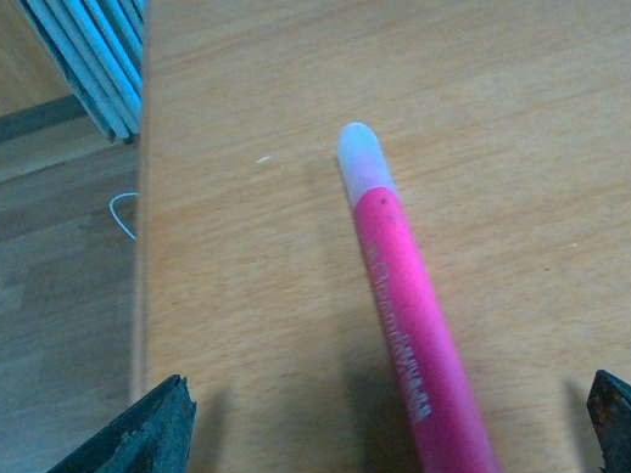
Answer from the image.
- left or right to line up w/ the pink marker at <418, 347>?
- Right.
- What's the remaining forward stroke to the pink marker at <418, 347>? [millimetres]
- 17 mm.
